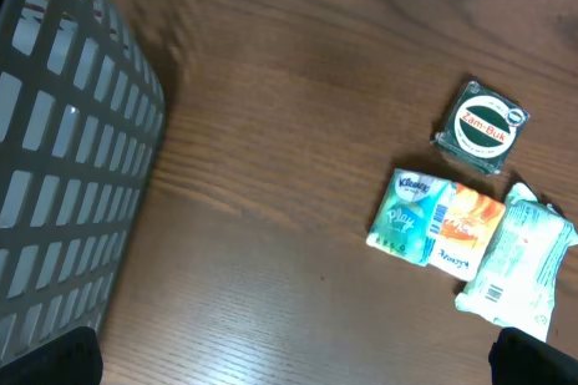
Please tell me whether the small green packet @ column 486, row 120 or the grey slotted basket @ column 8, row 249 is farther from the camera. It's the small green packet.
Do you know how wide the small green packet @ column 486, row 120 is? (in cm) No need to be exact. The small green packet @ column 486, row 120: about 6 cm.
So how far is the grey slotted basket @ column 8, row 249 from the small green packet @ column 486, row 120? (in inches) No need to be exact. Somewhere around 14 in.
